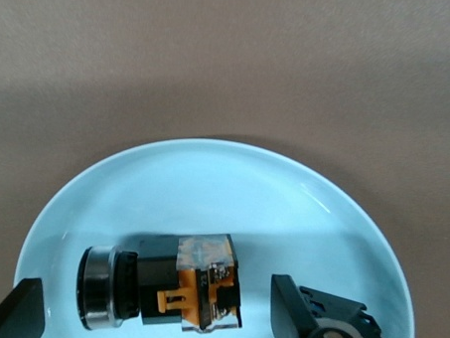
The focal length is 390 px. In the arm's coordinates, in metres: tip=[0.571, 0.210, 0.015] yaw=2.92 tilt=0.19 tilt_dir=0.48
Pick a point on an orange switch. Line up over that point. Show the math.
Orange switch: pixel (160, 283)
Spot straight below the gripper: (159, 284)
Error right in the picture ~ 0.003 m
Error up in the picture ~ 0.008 m
Picture right, in the arm's axes = (cos(yaw), sin(yaw)) = (cos(2.92), sin(2.92)) = (-0.976, 0.220)
Picture up, in the arm's axes = (-sin(yaw), cos(yaw)) = (-0.220, -0.976)
Move = error right * picture right + error up * picture up = 0.003 * (-0.976, 0.220) + 0.008 * (-0.220, -0.976) = (-0.005, -0.007) m
Target = tip + move = (0.571, 0.210) + (-0.005, -0.007) = (0.566, 0.203) m
Distance to move = sqrt((-0.005)**2 + (-0.007)**2) = 0.009 m
Lined up before the move (within 0.02 m)? 0.009 < 0.02, so yes
